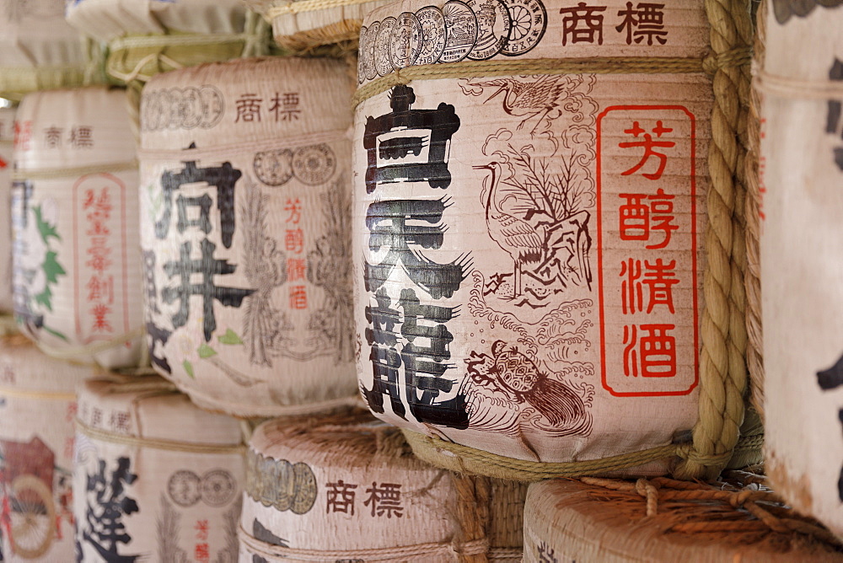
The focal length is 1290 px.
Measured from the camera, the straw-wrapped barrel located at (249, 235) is 75.8 inches away.
